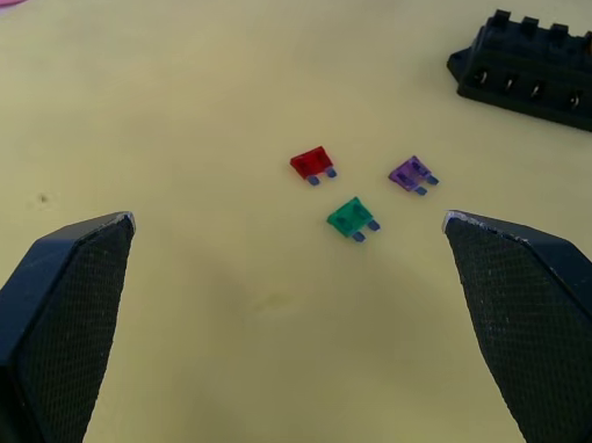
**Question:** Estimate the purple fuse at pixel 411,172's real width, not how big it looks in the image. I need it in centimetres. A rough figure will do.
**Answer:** 2 cm

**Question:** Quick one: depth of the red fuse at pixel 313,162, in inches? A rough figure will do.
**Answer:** 9 in

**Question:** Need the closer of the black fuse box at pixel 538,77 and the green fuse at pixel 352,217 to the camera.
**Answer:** the green fuse

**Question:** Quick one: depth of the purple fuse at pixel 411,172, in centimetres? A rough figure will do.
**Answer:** 23 cm

